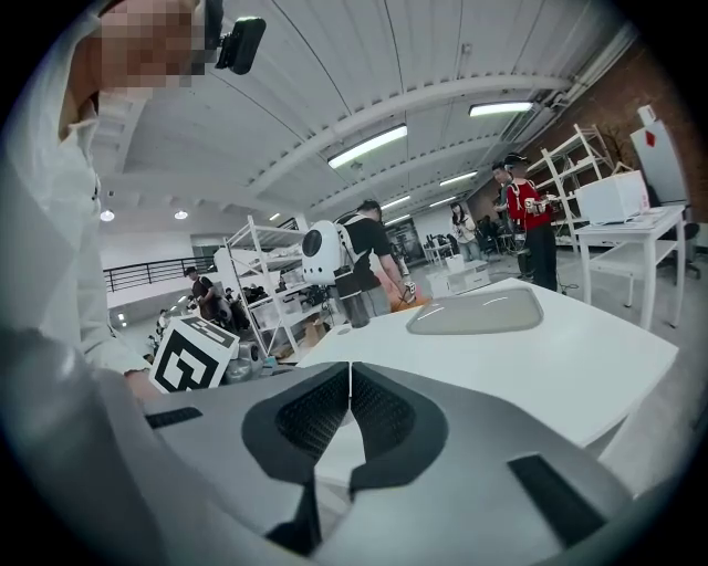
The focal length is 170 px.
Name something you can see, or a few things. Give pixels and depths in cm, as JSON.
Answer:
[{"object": "tray", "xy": [476, 312], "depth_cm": 41.3}]

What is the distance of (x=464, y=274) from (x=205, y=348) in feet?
9.864

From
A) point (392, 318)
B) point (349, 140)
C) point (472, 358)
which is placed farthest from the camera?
point (349, 140)

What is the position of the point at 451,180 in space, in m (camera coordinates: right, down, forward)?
(2.923, -2.988, 4.090)

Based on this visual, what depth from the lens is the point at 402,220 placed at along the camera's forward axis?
4991 mm

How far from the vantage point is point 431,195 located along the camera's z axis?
4750 mm

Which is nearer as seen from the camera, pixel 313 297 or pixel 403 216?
pixel 313 297

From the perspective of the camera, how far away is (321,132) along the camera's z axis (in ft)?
5.938

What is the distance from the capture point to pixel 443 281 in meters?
2.486

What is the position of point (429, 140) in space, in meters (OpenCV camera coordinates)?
(1.553, -2.852, 2.620)

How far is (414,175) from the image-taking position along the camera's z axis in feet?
13.036

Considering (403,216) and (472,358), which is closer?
(472,358)

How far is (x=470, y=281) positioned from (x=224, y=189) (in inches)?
162.35

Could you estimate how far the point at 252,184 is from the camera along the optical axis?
2.327 m

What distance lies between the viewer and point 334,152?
2.387 m

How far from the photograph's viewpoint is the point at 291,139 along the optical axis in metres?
1.801

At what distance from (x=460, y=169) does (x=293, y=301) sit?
612.2 centimetres

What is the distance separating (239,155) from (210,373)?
274.0cm
